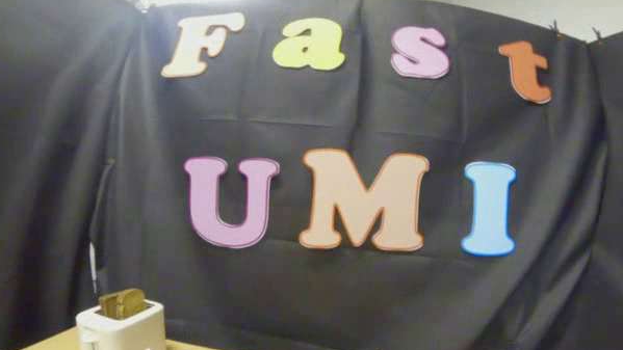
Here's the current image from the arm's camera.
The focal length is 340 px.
1. Determine whether point (538, 280) or the white toaster at (121, 339) is closer to the camera.
I'd say the white toaster at (121, 339).
2. How far do you reckon the white toaster at (121, 339) is from point (538, 280), in millimeters?
It comes to 1029mm.
3. distance camera point (208, 65)
(Unit: millimeters)
1118mm.
4. For this image, determine the depth of point (508, 163). (Unit: millimeters)
874mm or so.
